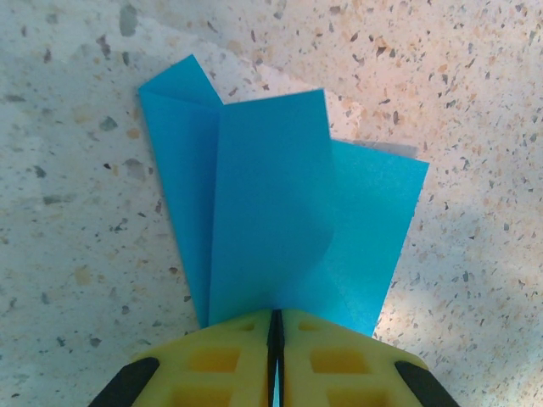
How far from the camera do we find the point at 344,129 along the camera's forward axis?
88 mm

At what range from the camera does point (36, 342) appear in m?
0.07

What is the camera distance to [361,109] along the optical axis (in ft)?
0.29

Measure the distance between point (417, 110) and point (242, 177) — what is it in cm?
5.8

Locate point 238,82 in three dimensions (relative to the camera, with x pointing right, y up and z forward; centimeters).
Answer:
(-0.7, 2.7, 7.4)

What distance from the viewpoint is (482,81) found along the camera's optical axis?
0.10m

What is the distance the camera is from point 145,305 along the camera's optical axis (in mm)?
78

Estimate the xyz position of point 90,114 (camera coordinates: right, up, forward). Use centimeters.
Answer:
(-3.5, 1.7, 6.4)

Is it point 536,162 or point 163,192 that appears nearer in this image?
point 163,192

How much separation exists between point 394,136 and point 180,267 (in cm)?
7.0

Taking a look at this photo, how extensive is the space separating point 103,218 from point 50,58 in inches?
1.25

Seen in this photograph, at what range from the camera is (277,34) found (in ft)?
0.25

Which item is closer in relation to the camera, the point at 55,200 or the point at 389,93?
the point at 55,200

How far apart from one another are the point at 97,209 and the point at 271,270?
43 mm

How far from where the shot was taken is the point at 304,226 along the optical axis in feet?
0.28

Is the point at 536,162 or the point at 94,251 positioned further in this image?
the point at 536,162

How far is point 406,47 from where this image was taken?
90mm

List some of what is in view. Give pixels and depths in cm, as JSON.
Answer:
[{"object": "paper", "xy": [271, 203], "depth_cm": 8.1}]
